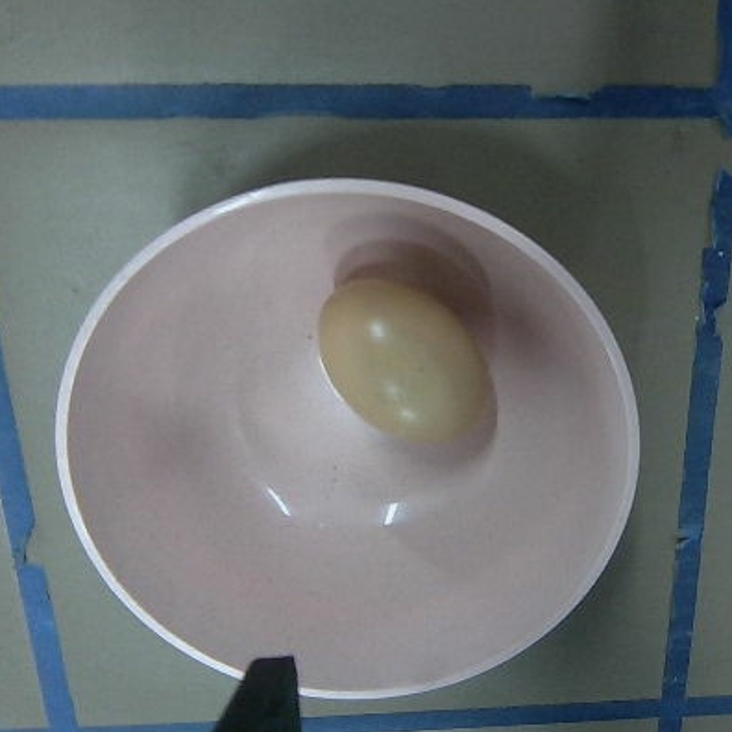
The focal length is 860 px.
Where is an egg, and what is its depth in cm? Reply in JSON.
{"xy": [402, 361], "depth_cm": 24.7}
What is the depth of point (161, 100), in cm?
25.4
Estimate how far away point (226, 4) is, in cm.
24.6
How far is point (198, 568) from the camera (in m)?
0.251
